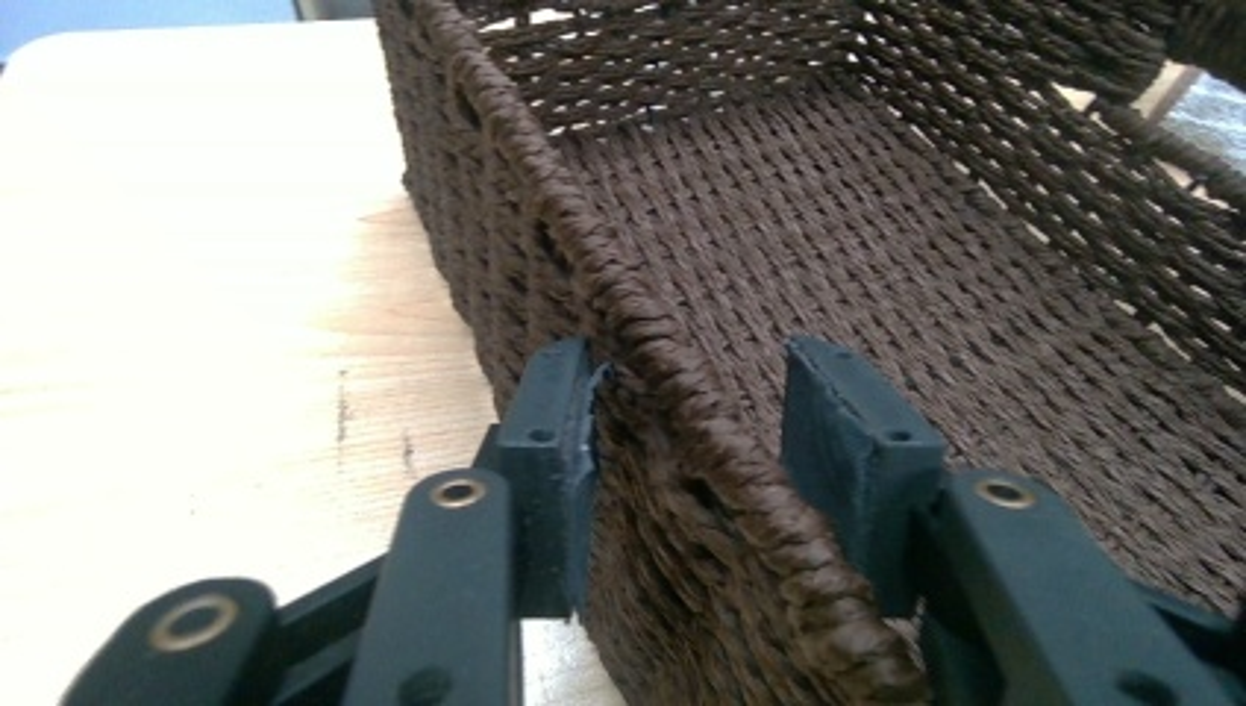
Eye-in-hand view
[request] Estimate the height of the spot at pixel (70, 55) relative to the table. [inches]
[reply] 0.0 inches
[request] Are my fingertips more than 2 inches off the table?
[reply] Yes
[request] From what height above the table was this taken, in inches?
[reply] 7.5 inches
